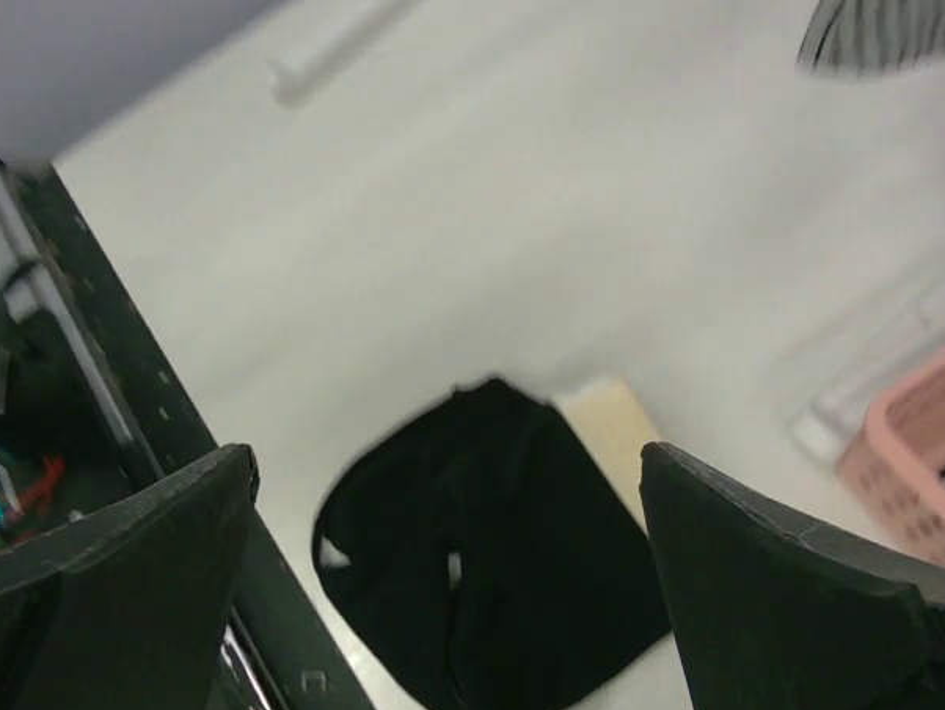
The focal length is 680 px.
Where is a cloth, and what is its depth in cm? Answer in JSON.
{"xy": [481, 545], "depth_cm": 34.8}
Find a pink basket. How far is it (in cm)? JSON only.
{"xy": [911, 462], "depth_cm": 27.0}
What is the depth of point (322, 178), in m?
0.513
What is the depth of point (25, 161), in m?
0.640
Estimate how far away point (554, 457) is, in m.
0.355
